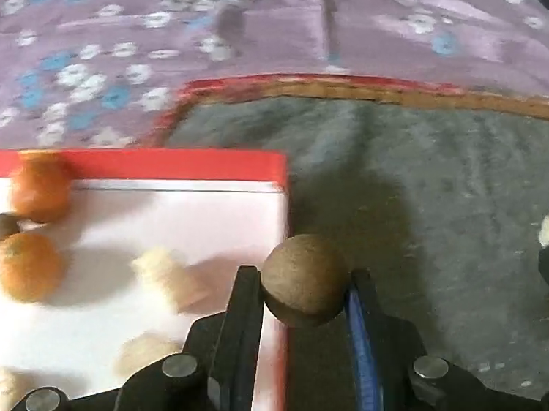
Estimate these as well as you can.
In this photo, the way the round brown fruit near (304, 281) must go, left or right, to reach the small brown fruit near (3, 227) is left.
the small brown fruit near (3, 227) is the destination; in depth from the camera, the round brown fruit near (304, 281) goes farther
